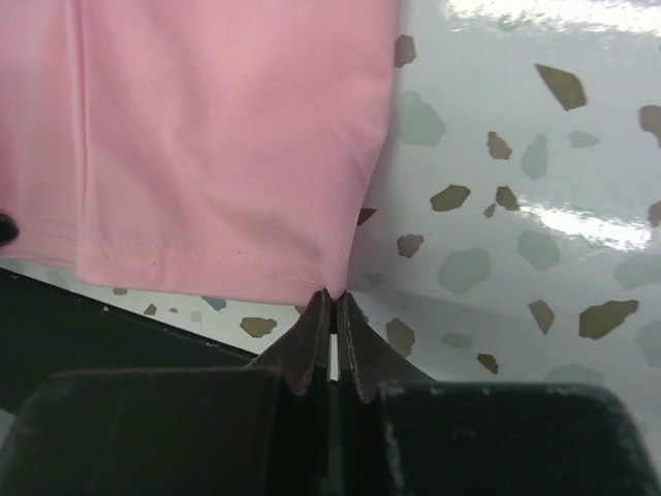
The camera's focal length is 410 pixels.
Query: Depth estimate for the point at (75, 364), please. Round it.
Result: 0.24 meters.
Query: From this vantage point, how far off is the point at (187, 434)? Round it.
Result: 0.03 meters.
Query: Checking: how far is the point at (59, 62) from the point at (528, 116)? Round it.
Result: 0.19 meters.
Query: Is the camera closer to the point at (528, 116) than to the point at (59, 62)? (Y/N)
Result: Y.
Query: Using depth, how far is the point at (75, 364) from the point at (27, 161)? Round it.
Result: 0.12 meters.
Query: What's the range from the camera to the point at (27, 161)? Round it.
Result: 0.20 meters.
